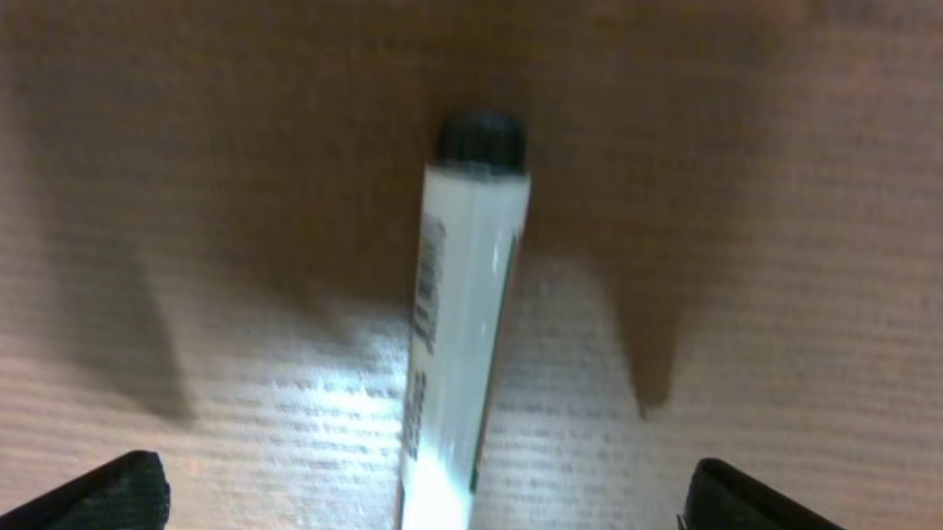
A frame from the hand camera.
> Is the gripper pointing at the white marker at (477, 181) tightly enough, meaning within 2 centimetres? Answer in JSON.
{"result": false}
